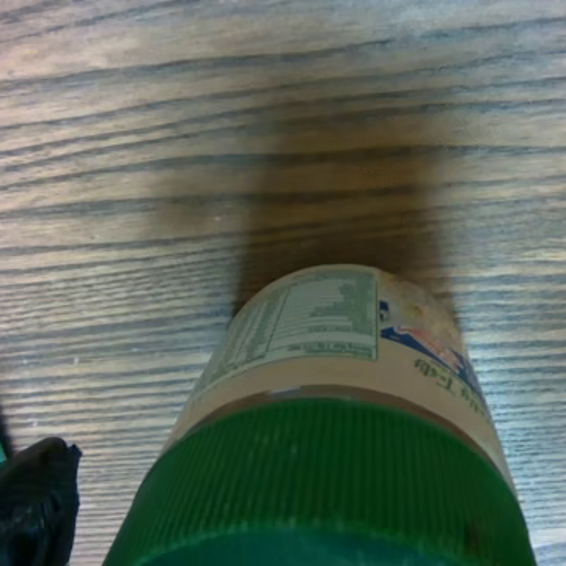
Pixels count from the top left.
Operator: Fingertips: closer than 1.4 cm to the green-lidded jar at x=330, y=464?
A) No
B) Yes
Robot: A
